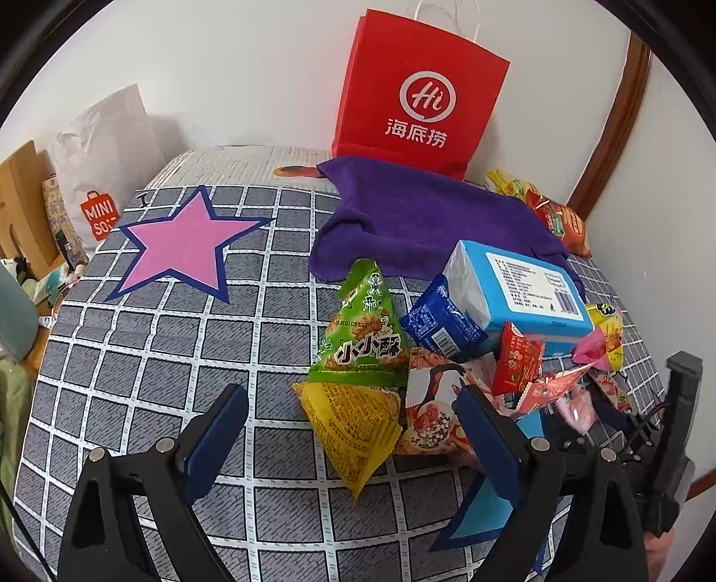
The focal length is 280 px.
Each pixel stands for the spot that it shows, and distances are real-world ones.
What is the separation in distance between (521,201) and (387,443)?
0.481 metres

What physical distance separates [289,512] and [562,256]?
17.82 inches

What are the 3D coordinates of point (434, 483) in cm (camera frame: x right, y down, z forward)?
(5.1, 10.8, 14.2)

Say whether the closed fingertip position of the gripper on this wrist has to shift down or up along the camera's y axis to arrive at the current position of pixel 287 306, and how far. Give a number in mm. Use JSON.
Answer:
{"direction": "up", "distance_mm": 38}

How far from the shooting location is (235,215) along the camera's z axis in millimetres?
272

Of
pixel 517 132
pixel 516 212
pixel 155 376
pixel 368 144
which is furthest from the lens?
pixel 517 132

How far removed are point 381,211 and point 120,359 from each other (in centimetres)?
31.4

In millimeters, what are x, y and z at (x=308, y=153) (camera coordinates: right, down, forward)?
(-79, -278, 427)

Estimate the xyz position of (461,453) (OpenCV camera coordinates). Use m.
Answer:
(0.060, 0.079, 0.128)

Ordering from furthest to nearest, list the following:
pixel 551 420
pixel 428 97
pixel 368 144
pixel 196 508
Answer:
1. pixel 368 144
2. pixel 428 97
3. pixel 551 420
4. pixel 196 508

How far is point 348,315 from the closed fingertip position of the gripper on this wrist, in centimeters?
5.1

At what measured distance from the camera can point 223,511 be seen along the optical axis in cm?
11.0

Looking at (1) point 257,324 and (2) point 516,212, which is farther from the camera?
(2) point 516,212

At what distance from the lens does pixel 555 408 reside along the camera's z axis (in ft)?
0.601

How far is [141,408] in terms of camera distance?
0.132m

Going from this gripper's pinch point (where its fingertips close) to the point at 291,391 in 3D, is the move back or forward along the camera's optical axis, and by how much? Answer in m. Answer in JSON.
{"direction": "forward", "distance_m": 0.040}

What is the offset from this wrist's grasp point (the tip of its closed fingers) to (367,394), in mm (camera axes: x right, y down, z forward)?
(7, 8, 4)

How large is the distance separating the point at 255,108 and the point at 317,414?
499 mm

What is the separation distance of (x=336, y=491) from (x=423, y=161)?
44.0 cm

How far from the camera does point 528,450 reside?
0.063 metres

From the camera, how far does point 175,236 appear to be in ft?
0.774

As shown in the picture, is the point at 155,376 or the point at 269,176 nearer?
the point at 155,376

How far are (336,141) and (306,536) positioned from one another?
0.459 metres

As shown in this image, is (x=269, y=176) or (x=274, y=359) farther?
(x=269, y=176)

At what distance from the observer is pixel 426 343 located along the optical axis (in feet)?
0.663

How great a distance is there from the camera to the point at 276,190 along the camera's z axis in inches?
12.05

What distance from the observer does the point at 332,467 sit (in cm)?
14.3
